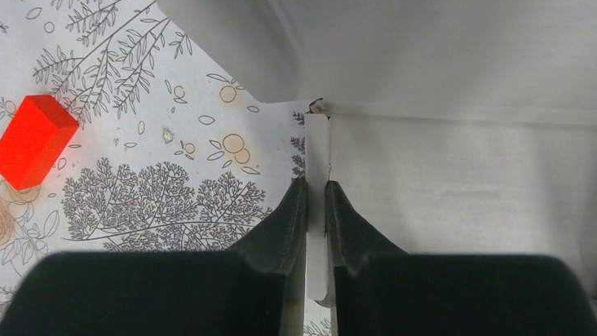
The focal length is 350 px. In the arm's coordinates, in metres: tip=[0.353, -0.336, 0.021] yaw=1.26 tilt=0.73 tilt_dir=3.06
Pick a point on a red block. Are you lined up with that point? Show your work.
Red block: at (42, 126)
Going straight down, the gripper lands at: (319, 188)
Error right in the image: about -0.149 m
Error up in the image: about 0.022 m
Image right, in the arm's axes = (cos(yaw), sin(yaw)) = (cos(1.26), sin(1.26)) = (0.306, 0.952)
Image up, in the arm's axes = (-sin(yaw), cos(yaw)) = (-0.952, 0.306)
Move = error right * image right + error up * image up = -0.149 * (0.306, 0.952) + 0.022 * (-0.952, 0.306) = (-0.067, -0.135) m
New position = tip + move = (0.353, -0.336) + (-0.067, -0.135) = (0.286, -0.471) m
Distance to move = sqrt((-0.067)^2 + (-0.135)^2) = 0.151 m
Lined up (within 0.02 m)? 0.151 >= 0.02, so no
